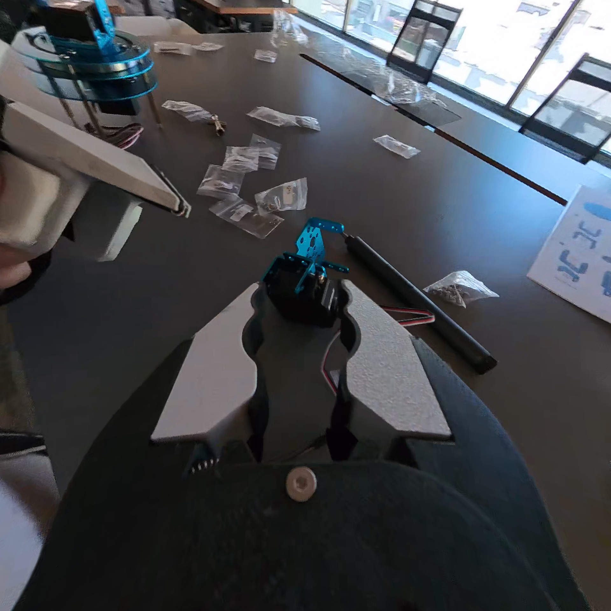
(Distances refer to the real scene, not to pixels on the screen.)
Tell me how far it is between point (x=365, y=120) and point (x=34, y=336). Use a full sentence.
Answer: Going straight from point (x=365, y=120) to point (x=34, y=336) covers 0.503 meters.
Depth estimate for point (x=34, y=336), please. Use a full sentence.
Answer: The camera sees point (x=34, y=336) at a depth of 0.172 meters.
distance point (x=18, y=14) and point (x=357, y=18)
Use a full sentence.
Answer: The 3D distance between point (x=18, y=14) and point (x=357, y=18) comes to 4.813 meters.
